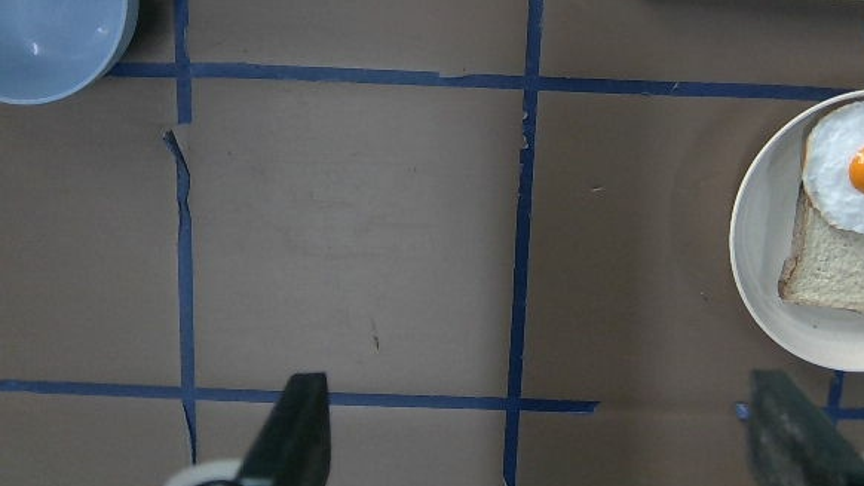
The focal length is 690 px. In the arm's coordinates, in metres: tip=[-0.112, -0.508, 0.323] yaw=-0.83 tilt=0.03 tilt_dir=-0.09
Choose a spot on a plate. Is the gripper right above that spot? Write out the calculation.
Plate: pixel (836, 339)
Where the gripper would land: (490, 179)
Gap right in the picture: about 0.248 m
Gap up in the picture: about -0.123 m
Picture right, in the arm's axes = (cos(yaw), sin(yaw)) = (cos(-0.83), sin(-0.83)) = (0.675, -0.738)
Picture up, in the arm's axes = (-sin(yaw), cos(yaw)) = (0.738, 0.675)
Move = gap right * picture right + gap up * picture up = 0.248 * (0.675, -0.738) + (-0.123) * (0.738, 0.675) = (0.077, -0.266) m
New position = tip + move = (-0.112, -0.508) + (0.077, -0.266) = (-0.035, -0.774) m
Distance to move = sqrt(0.077^2 + (-0.266)^2) = 0.277 m
Lined up (within 0.02 m)? 0.277 >= 0.02, so no
